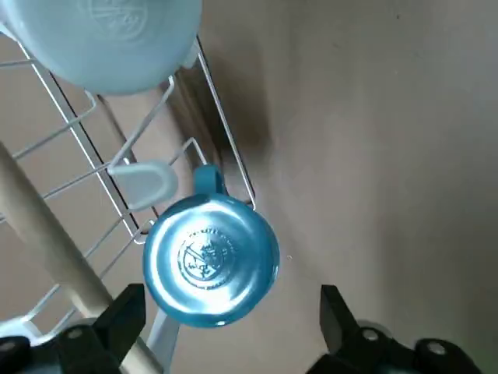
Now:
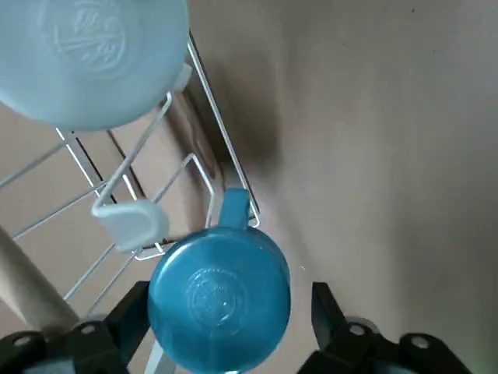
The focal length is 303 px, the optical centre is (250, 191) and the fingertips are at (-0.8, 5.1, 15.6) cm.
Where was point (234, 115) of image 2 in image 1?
[231, 104]
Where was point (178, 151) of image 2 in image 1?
[179, 136]
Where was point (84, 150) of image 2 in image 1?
[86, 135]
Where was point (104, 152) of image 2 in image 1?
[107, 134]
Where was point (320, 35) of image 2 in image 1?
[312, 33]
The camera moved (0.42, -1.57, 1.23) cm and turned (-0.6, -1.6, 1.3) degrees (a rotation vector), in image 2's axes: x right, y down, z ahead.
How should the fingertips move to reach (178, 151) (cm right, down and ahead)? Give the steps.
In image 1: (179, 136)
Lens distortion: small
Corrected for the turn = (179, 136) rotated by (0.6, 1.6, -1.3) degrees = (186, 135)
Parallax in y = 135 − 151 = -16 px
Pixels from centre = 135 − 191 = -56 px
Depth = (focal length × move down − pixels from centre × move ahead) / parallax = (303 × (-1.57) − (-56) × 1.23) / (-16) = (-475.71 − (-68.88)) / (-16) = -406.83 / (-16) = 25.4 cm
Right of the camera = (x − centre x) × depth / focal length = (178 − 250) × 25.4 / 303 = -6.0 cm
Down from the camera = (y − centre y) × depth / focal length = (151 − 191) × 25.4 / 303 = -3.4 cm
Offset = (right, down, depth) − fingertips = (-6.0, -3.4, 25.4) − (-0.8, 5.1, 15.6) = (-5.2, -8.5, 9.8) cm
Between the fingers? no
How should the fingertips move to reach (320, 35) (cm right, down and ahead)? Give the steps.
In image 1: (312, 33)
Lens distortion: small
Corrected for the turn = (312, 33) rotated by (0.6, 1.6, -1.3) degrees = (318, 26)
Parallax in y = 26 − 35 = -9 px, too small to triangulate
Depth by eye ≈ 22.2 cm
Right of the camera = (x − centre x) × depth / focal length = (320 − 250) × 22.2 / 303 = 5.1 cm
Down from the camera = (y − centre y) × depth / focal length = (35 − 191) × 22.2 / 303 = -11.4 cm
Offset = (right, down, depth) − fingertips = (5.1, -11.4, 22.2) − (-0.8, 5.1, 15.6) = (5.9, -16.5, 6.6) cm
Between the fingers? no
